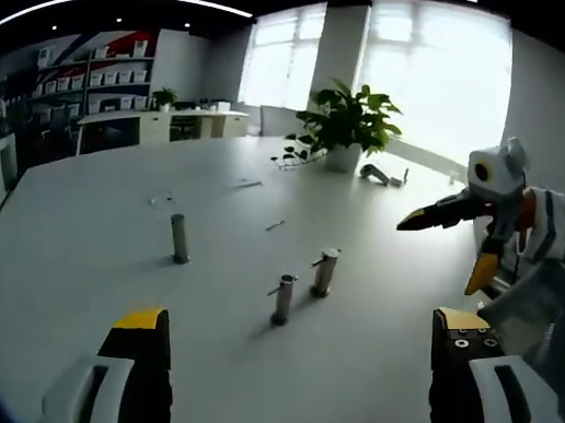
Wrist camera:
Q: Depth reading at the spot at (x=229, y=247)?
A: 0.345m
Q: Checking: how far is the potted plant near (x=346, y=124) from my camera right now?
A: 0.778m
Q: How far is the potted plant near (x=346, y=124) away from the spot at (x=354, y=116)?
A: 0.048m
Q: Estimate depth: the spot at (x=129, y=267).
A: 0.258m
